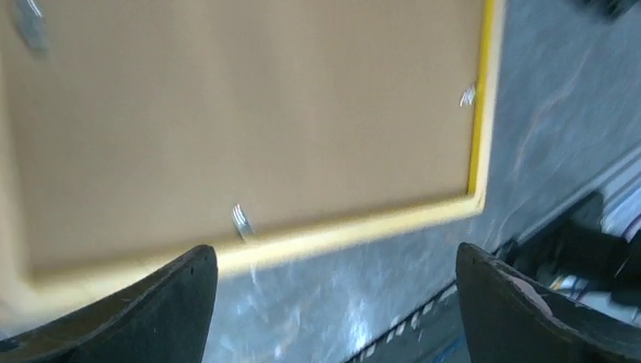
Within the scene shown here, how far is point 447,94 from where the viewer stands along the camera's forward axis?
0.36m

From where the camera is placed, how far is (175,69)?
0.772ft

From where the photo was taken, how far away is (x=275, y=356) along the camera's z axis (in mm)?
307

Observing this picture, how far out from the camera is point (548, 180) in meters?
0.48

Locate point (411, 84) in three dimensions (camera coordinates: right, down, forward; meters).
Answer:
(0.065, -0.068, 0.335)

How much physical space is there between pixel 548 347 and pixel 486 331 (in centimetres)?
3.4

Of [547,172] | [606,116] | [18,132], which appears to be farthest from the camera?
[606,116]

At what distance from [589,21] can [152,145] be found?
45.0cm

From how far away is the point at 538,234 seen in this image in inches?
19.16

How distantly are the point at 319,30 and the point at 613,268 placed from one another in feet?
1.23

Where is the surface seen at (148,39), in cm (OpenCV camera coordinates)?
(-8.0, -6.6, 22.6)

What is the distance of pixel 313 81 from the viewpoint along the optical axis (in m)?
0.29

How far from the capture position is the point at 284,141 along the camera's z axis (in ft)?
0.92

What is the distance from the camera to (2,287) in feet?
0.68

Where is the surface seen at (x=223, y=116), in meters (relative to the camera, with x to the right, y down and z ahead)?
(-0.051, -0.034, 0.255)

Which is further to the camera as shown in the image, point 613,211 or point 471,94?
point 613,211

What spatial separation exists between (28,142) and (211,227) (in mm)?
96

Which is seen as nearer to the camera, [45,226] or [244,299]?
[45,226]

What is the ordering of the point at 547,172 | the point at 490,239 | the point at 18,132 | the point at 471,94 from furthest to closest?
1. the point at 547,172
2. the point at 490,239
3. the point at 471,94
4. the point at 18,132

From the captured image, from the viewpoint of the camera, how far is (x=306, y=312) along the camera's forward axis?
31.7 centimetres

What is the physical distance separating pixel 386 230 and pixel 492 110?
14.2cm

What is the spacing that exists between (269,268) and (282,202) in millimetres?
42

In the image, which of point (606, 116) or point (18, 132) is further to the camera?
point (606, 116)
